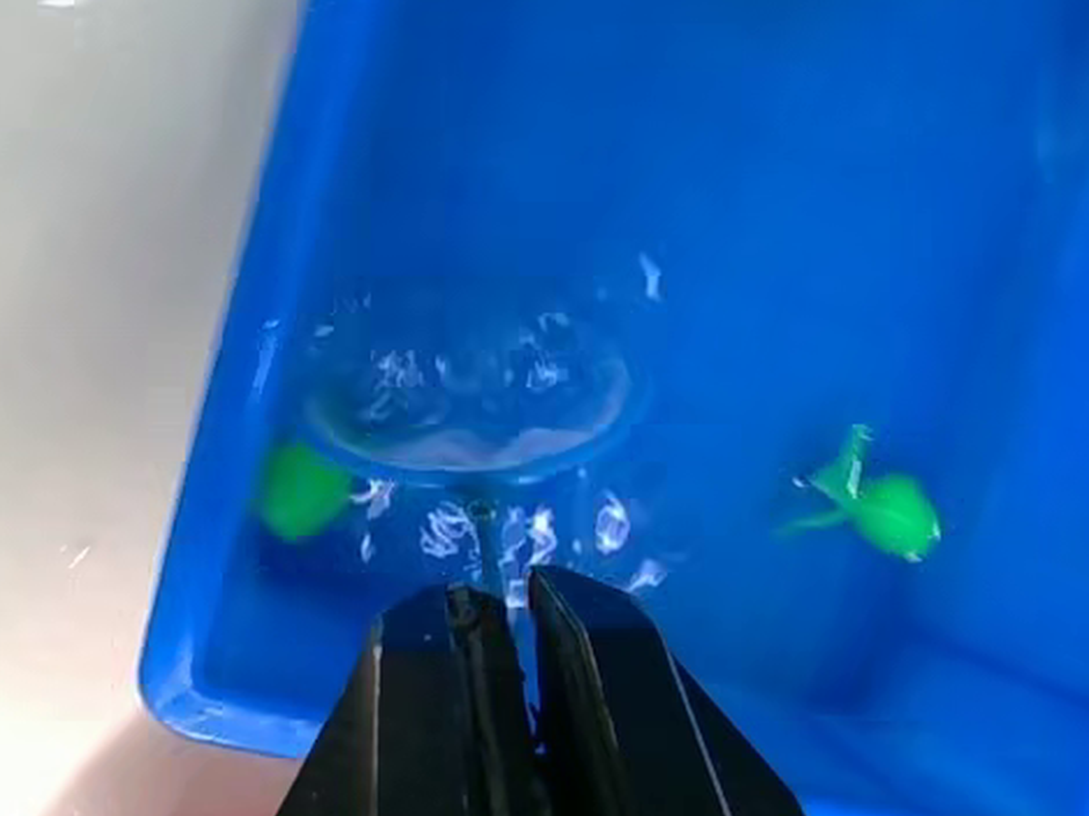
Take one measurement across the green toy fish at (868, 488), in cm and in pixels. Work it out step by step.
Physical size ≈ 3.2 cm
Edge pixels: (813, 474), (932, 505)
Size in the image = √((932 - 813)² + (505 - 474)²) = 123 px
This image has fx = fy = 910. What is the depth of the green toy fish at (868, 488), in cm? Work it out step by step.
Distance = focal length · physical size / size in the image = 910 · 3.2 / 123 = 23.7 cm
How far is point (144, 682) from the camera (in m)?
0.151
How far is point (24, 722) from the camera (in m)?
0.244
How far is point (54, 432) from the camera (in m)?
0.234
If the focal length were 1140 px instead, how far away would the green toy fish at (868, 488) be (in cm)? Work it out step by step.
Distance = focal length · physical size / size in the image = 1140 · 3.2 / 123 = 29.7 cm
